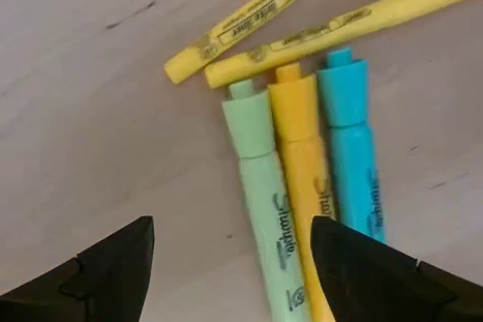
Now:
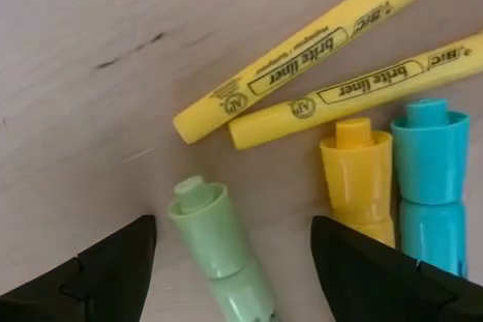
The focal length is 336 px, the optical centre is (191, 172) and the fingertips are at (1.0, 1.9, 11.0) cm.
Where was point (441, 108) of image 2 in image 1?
[347, 53]
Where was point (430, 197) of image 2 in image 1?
[345, 120]
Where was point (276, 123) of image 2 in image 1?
[239, 66]
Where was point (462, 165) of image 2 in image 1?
[365, 94]
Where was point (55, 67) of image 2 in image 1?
[74, 29]
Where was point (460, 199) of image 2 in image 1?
[366, 120]
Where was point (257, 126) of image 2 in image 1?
[225, 69]
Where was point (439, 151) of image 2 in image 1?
[347, 84]
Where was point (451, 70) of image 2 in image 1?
[359, 27]
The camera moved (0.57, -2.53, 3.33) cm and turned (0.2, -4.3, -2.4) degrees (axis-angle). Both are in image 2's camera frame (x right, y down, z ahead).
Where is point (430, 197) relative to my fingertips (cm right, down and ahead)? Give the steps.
Same point in image 1: (345, 120)
Lens distortion: small
With the camera's turn undone = (345, 120) rotated by (-0.2, 4.3, 2.4) degrees = (379, 126)
Disparity in y = 126 - 197 = -71 px
Pixels from centre = 126 - 172 = -46 px
Depth = (focal length * move down - pixels from centre * move ahead) / disparity = (336 * (-2.53) - (-46) * 3.33) / (-71) = (-850.08 - (-153.18)) / (-71) = -696.9 / (-71) = 9.8 cm
Right of the camera = (x - centre x) * depth / focal length = (430 - 191) * 9.8 / 336 = 7.0 cm
Down from the camera = (y - centre y) * depth / focal length = (197 - 172) * 9.8 / 336 = 0.7 cm
From the fingertips = (right, down, depth) - fingertips = (7.0, 0.7, 9.8) - (1.0, 1.9, 11.0) = (6.0, -1.2, -1.2) cm
Is that point where the fingertips would close? no
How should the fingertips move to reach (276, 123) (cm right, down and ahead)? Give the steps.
Same point in image 1: (239, 66)
Lens distortion: small
With the camera's turn undone = (239, 66) rotated by (-0.2, 4.3, 2.4) degrees = (269, 68)
Disparity in y = 68 - 123 = -55 px
Pixels from centre = 68 - 172 = -104 px
Depth = (focal length * move down - pixels from centre * move ahead) / disparity = (336 * (-2.53) - (-104) * 3.33) / (-55) = (-850.08 - (-346.32)) / (-55) = -503.76 / (-55) = 9.2 cm
Right of the camera = (x - centre x) * depth / focal length = (276 - 191) * 9.2 / 336 = 2.3 cm
Down from the camera = (y - centre y) * depth / focal length = (123 - 172) * 9.2 / 336 = -1.3 cm
From the fingertips = (right, down, depth) - fingertips = (2.3, -1.3, 9.2) - (1.0, 1.9, 11.0) = (1.3, -3.2, -1.8) cm
Is that point where the fingertips would close? no
